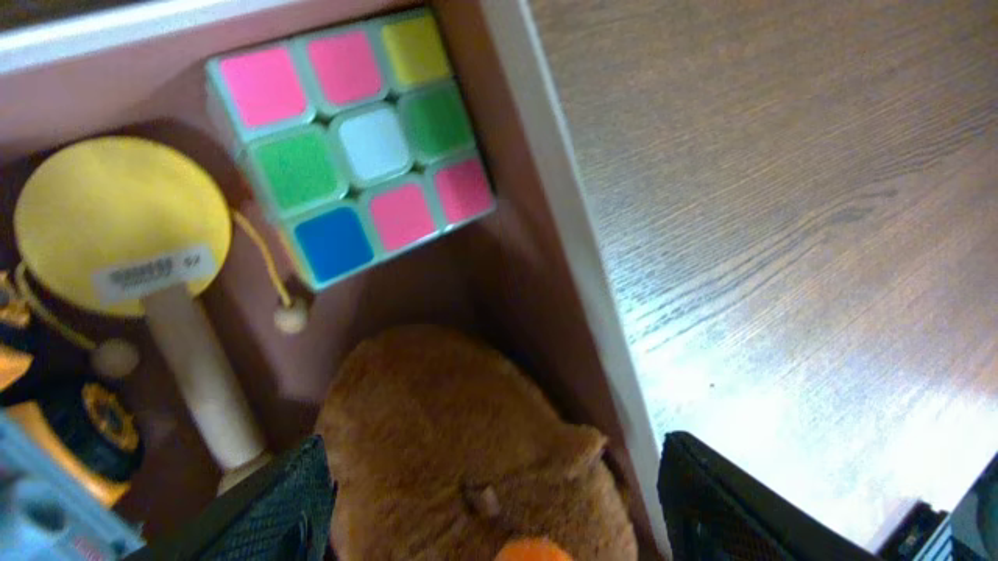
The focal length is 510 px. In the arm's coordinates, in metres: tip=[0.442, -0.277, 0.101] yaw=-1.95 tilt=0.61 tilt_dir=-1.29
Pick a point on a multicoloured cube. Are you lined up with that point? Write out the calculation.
Multicoloured cube: pixel (345, 123)
Going straight down, the gripper lands at: (376, 361)
Offset right in the picture: about -0.015 m
Offset up in the picture: about 0.068 m
Picture right, in the arm's axes = (cos(yaw), sin(yaw)) = (cos(-1.95), sin(-1.95)) = (-0.370, -0.929)
Picture up, in the arm's axes = (-sin(yaw), cos(yaw)) = (0.929, -0.370)
Move = offset right * picture right + offset up * picture up = -0.015 * (-0.370, -0.929) + 0.068 * (0.929, -0.370) = (0.069, -0.011) m
Goal = tip + move = (0.442, -0.277) + (0.069, -0.011) = (0.511, -0.288) m
Distance to move = sqrt(0.069^2 + (-0.011)^2) = 0.070 m
Lined up (within 0.02 m)? 0.070 >= 0.02, so no
